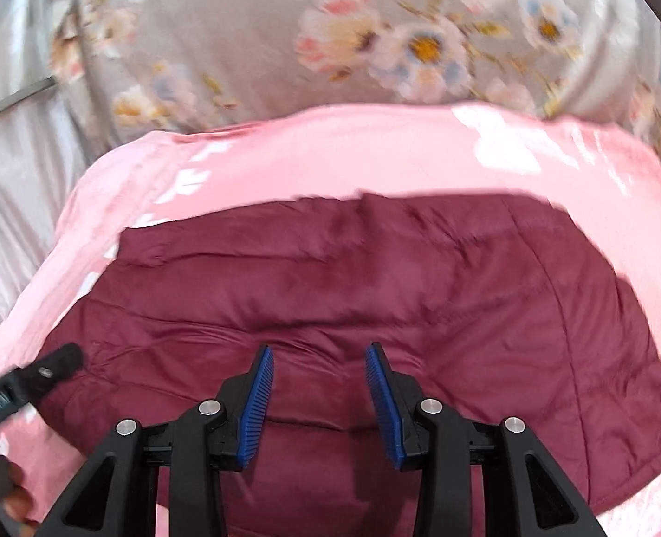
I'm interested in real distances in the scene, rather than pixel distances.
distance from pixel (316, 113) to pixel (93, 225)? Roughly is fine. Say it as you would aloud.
Fifty-four centimetres.
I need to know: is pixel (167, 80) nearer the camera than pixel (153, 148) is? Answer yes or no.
Yes.
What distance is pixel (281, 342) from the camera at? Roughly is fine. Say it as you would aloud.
Eighteen centimetres.
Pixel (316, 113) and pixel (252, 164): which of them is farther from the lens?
Pixel (316, 113).
